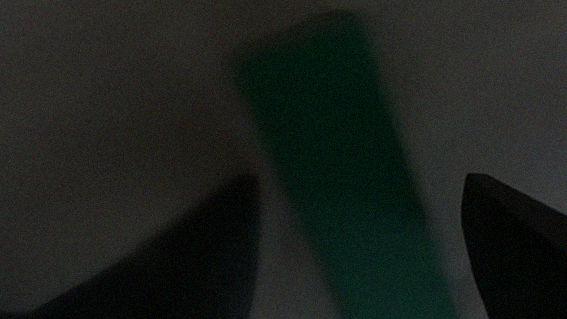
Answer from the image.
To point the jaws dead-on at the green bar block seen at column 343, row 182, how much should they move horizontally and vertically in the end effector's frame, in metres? left 0.007, up 0.005
